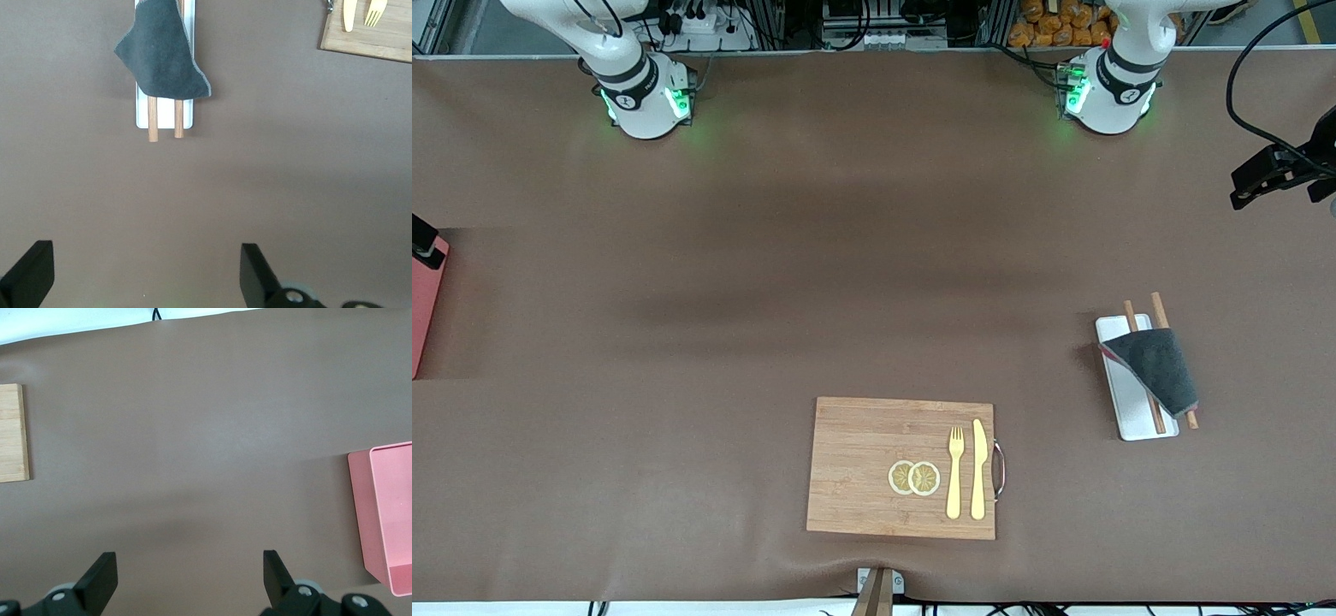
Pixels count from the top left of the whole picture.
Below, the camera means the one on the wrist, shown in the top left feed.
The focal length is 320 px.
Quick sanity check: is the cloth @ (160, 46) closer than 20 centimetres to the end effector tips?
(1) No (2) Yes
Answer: 1
